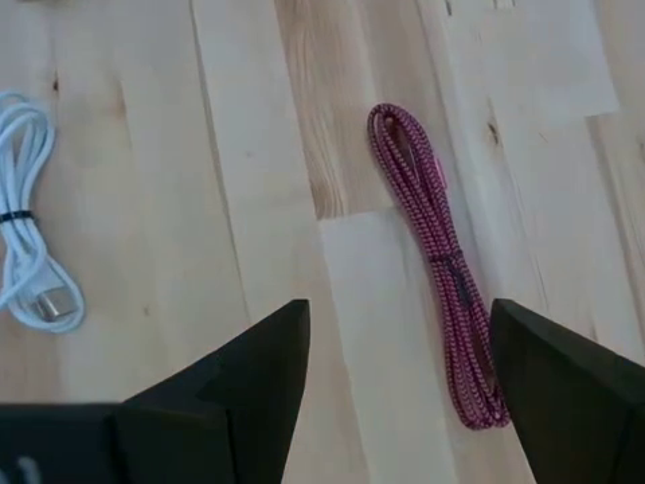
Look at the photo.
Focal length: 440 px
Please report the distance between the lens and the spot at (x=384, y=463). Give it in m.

0.21 metres.

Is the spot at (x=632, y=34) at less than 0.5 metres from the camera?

Yes.

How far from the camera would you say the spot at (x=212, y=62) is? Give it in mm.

238 millimetres.

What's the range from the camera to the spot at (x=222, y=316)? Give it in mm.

225 millimetres.

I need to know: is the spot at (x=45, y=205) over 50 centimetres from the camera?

No.

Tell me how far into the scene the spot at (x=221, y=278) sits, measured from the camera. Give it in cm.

23 centimetres.

